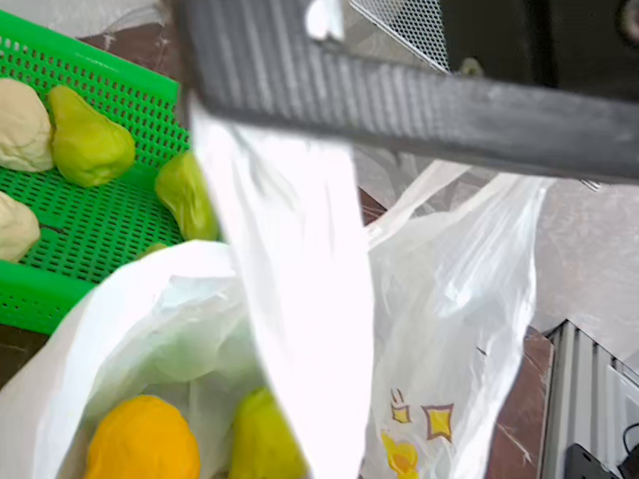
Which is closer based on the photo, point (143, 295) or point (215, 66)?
point (215, 66)

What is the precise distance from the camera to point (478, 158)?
69 millimetres

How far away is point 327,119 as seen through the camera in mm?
63

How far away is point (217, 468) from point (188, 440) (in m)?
0.07

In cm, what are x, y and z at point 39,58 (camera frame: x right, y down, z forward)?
(-25.8, -15.6, 47.8)

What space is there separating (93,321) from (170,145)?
41.0 cm

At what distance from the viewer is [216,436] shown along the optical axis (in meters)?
0.41

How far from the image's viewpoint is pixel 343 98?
0.06 m

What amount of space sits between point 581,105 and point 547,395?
667mm

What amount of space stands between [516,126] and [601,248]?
0.75 meters

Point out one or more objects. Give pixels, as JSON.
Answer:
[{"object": "white handle strap", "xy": [285, 264]}]

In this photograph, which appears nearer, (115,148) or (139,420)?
(139,420)

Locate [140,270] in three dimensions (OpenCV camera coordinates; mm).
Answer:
(-59, 9, 175)

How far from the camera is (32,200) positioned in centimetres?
46.8

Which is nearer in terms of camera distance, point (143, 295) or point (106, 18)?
point (143, 295)

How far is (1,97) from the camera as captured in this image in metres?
0.43

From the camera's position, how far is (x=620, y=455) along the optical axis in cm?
64.7

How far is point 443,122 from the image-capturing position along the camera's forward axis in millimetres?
66
